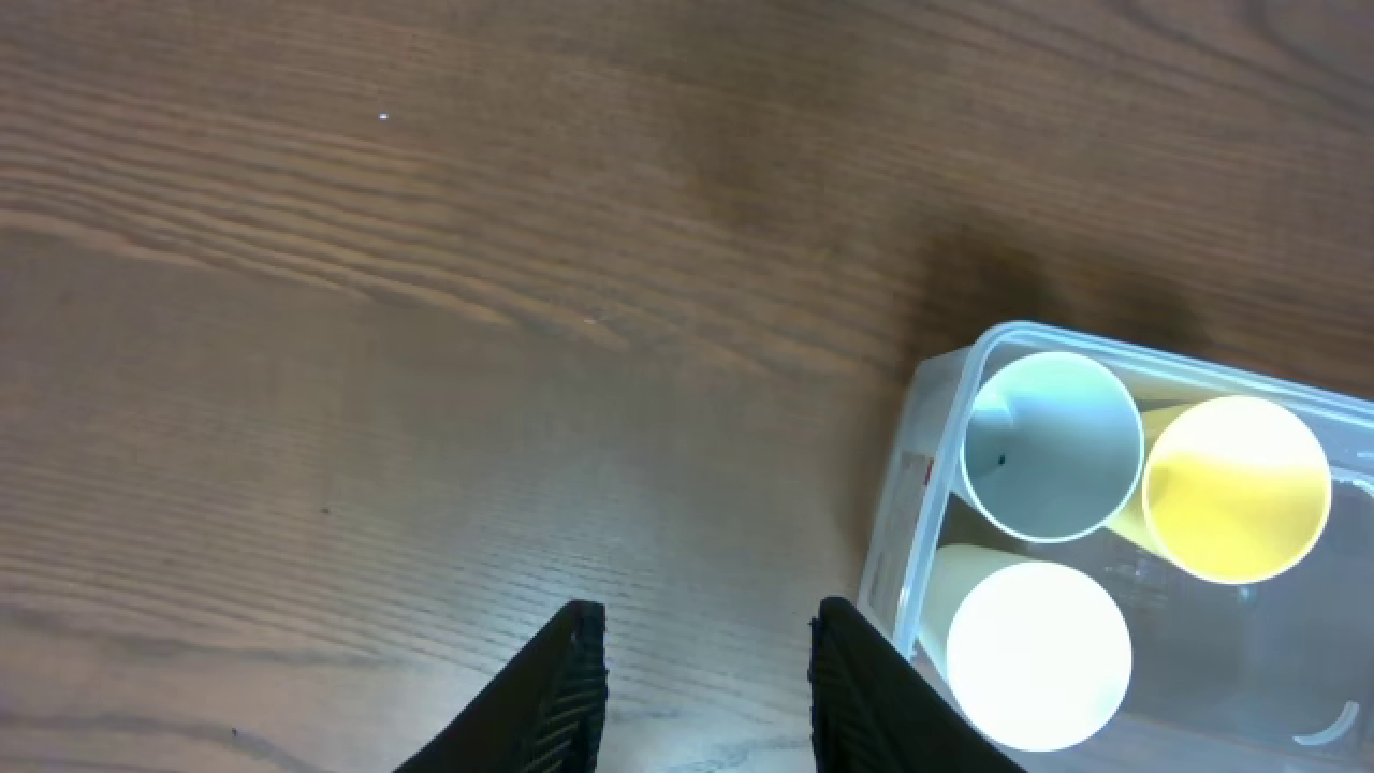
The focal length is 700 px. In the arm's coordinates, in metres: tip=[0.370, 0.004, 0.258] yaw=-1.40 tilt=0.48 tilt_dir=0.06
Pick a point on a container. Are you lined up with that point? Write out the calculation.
Container: pixel (1252, 677)
Where the gripper would land: (659, 464)
Error right in the image ≈ 0.326 m
Error up in the image ≈ -0.116 m
Image right, in the arm's axes = (cos(yaw), sin(yaw)) = (cos(-1.40), sin(-1.40)) = (0.170, -0.985)
Image up, in the arm's axes = (-sin(yaw), cos(yaw)) = (0.985, 0.170)
Move = error right * image right + error up * image up = 0.326 * (0.170, -0.985) + (-0.116) * (0.985, 0.170) = (-0.059, -0.341) m
Target = tip + move = (0.370, 0.004) + (-0.059, -0.341) = (0.311, -0.337) m
Distance to move = sqrt((-0.059)^2 + (-0.341)^2) = 0.346 m
Lined up (within 0.02 m)? 0.346 >= 0.02, so no
